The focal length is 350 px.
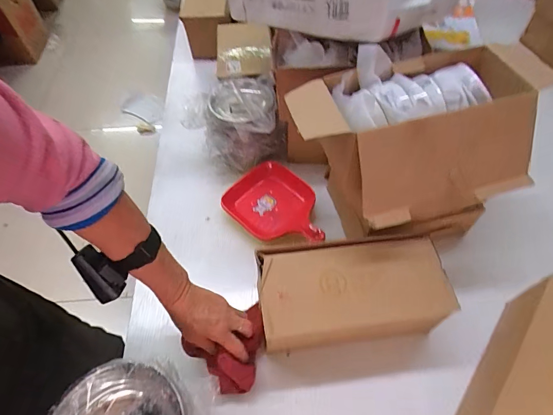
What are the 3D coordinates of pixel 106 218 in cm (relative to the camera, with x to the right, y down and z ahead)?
(-19.1, 1.2, 39.3)

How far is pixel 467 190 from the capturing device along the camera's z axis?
470mm

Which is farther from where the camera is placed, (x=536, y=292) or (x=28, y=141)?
(x=536, y=292)

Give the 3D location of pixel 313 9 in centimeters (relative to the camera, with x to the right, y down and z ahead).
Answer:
(6.1, -32.6, 57.3)

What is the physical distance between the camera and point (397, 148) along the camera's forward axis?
0.44m

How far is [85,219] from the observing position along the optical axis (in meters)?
0.36

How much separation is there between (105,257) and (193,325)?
0.14 m

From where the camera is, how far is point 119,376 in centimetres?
39.5

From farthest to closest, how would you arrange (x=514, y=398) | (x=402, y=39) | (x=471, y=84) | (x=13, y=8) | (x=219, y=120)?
1. (x=13, y=8)
2. (x=219, y=120)
3. (x=402, y=39)
4. (x=471, y=84)
5. (x=514, y=398)

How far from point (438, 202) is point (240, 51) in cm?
54.3

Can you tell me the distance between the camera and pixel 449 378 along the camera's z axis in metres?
0.52

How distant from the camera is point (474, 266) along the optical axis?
2.049 feet

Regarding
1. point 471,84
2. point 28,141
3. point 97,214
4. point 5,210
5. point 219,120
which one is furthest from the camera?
point 5,210

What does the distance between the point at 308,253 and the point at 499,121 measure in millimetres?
307

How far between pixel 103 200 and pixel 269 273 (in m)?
0.25

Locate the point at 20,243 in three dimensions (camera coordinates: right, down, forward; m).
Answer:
(-0.986, 0.140, 1.340)

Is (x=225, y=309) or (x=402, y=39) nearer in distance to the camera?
(x=225, y=309)

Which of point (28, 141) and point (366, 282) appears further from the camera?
point (366, 282)

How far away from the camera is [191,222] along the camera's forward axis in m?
0.71

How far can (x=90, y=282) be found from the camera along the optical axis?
410 millimetres

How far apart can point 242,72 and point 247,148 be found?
0.18 metres

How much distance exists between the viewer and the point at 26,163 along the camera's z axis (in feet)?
0.88

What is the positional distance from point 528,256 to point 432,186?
0.33m
